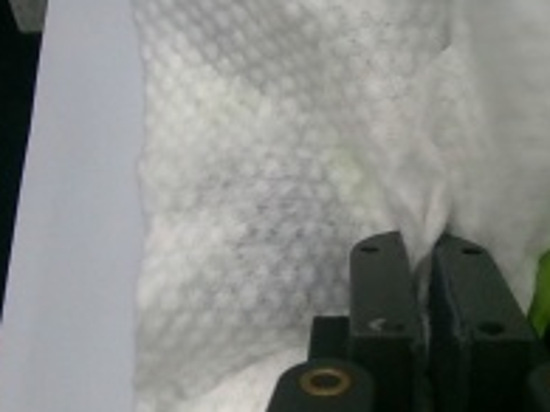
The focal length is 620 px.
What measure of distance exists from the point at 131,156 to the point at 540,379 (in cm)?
19.2

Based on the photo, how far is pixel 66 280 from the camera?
218mm

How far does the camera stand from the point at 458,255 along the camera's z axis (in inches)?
3.59

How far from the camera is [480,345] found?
0.068 meters

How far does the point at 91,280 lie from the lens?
217mm

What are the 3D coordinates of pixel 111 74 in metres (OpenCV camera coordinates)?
(-0.061, -0.050, 0.247)

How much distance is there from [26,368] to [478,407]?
175mm

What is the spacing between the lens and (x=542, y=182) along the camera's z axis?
9.8 centimetres

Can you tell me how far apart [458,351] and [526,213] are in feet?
0.133

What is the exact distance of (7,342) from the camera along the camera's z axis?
211 millimetres

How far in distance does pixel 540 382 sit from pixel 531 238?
4.5 cm

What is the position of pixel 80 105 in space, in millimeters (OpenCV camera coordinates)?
(-72, -37, 243)

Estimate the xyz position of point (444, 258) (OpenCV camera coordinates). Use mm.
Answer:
(26, 8, 91)

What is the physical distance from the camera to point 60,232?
224 mm

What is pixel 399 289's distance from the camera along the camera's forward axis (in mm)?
82

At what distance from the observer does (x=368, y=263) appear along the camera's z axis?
91 mm
